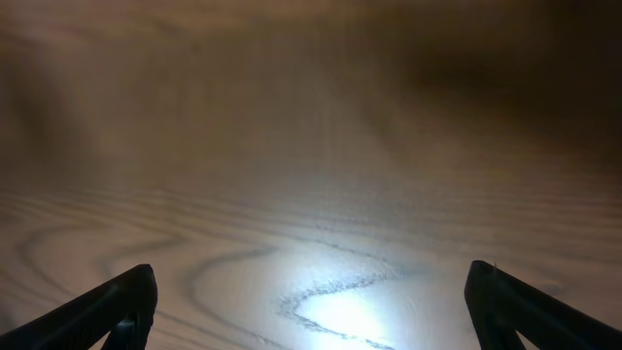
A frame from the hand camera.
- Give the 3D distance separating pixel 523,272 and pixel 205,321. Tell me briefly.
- Roughly 245 mm in a straight line.
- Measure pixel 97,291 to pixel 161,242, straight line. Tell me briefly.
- 225 mm or so.
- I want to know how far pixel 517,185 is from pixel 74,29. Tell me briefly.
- approx 413 mm
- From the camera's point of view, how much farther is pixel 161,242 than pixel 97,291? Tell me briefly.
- 207 mm.
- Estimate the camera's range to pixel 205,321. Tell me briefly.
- Roughly 270 mm from the viewpoint.
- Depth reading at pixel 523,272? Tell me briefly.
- Roughly 201 mm from the viewpoint.
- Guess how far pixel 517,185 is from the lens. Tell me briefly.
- The camera is 201 mm from pixel 517,185.
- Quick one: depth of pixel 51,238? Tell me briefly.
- 323 mm or so.
